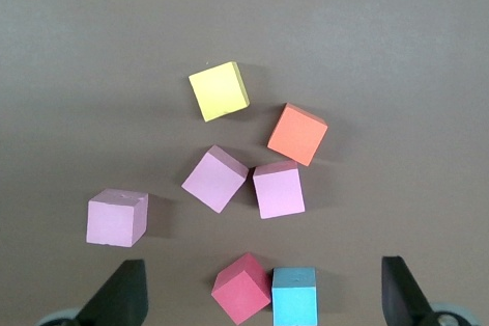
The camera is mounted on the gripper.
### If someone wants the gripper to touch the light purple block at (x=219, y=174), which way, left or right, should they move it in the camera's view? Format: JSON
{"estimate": "left"}

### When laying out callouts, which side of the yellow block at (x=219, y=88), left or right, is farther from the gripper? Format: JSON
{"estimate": "left"}

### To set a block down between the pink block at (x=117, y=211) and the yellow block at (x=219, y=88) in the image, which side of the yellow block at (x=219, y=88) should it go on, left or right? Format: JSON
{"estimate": "left"}

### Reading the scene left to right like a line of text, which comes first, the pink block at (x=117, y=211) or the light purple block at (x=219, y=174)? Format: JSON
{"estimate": "the pink block"}

